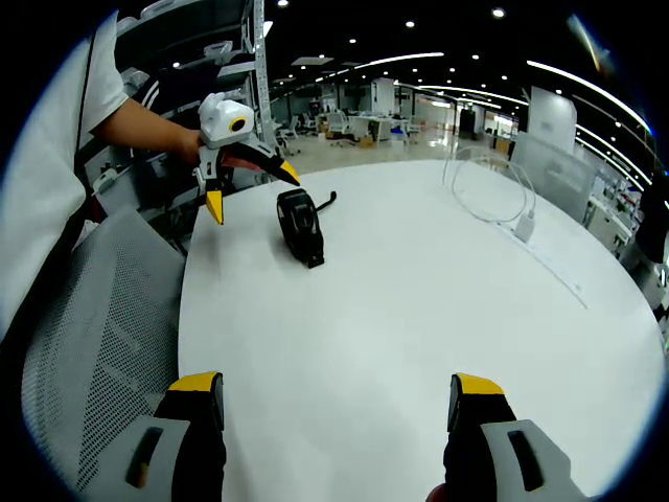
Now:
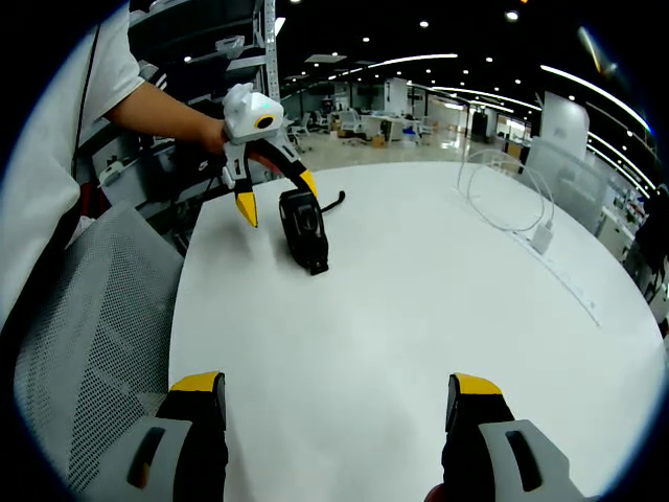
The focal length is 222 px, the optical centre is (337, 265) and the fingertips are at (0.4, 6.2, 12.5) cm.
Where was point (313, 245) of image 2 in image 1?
[309, 241]
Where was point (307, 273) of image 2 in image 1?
[305, 267]
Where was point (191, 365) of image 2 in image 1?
[195, 364]
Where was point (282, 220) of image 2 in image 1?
[280, 218]
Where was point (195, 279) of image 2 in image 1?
[198, 279]
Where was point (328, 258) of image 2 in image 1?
[323, 253]
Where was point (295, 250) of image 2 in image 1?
[293, 246]
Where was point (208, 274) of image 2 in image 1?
[210, 273]
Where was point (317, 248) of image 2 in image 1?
[313, 243]
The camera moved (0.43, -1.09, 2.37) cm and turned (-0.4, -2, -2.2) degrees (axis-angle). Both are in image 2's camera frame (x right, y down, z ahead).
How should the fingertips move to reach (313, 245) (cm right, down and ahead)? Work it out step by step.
In image 1: (309, 241)
Lens distortion: small
Without the rotation = (309, 241) rotated by (0.4, 2, 2.2) degrees = (318, 239)
Parallax in y = 239 - 245 = -6 px, too small to triangulate
Depth ≈ 26.2 cm
Right of the camera ≈ -3.0 cm
Down from the camera ≈ -2.5 cm
From the fingertips = (right, down, depth) - fingertips = (-3.0, -2.5, 26.2) - (0.4, 6.2, 12.5) = (-3.4, -8.7, 13.7) cm
Between the fingers? no
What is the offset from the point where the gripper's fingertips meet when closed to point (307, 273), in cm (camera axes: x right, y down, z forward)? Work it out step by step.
In image 1: (305, 267)
Lens distortion: small
Without the rotation = (305, 267) rotated by (0.4, 2, 2.2) degrees = (313, 264)
Parallax in y = 264 - 273 = -9 px, too small to triangulate
Depth ≈ 27.0 cm
Right of the camera = (x - centre x) × depth / focal length = (307 - 337) × 27.0 / 222 = -3.6 cm
Down from the camera = (y - centre y) × depth / focal length = (273 - 265) × 27.0 / 222 = 1.0 cm
From the fingertips = (right, down, depth) - fingertips = (-3.6, 1.0, 27.0) - (0.4, 6.2, 12.5) = (-4.0, -5.2, 14.5) cm
Between the fingers? no
